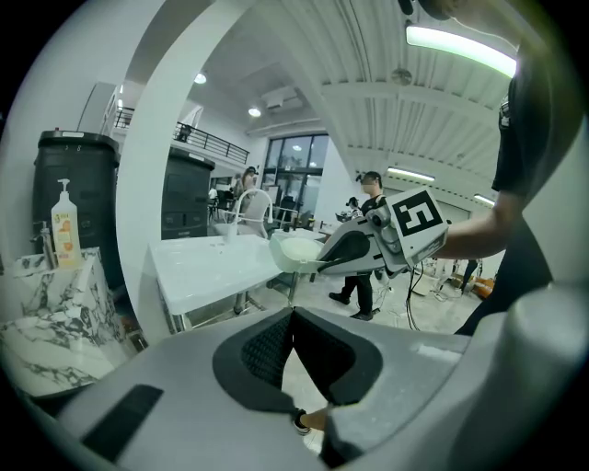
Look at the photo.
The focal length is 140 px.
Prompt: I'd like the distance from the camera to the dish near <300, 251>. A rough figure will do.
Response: About 0.22 m.

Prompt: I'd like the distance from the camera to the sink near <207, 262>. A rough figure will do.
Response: About 0.53 m.

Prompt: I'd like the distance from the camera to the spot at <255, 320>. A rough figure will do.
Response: About 0.08 m.

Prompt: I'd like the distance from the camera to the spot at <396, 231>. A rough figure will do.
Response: About 0.17 m.

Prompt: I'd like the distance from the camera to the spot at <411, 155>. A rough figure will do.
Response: About 2.39 m.

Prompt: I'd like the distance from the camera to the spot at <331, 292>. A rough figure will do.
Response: About 1.89 m.

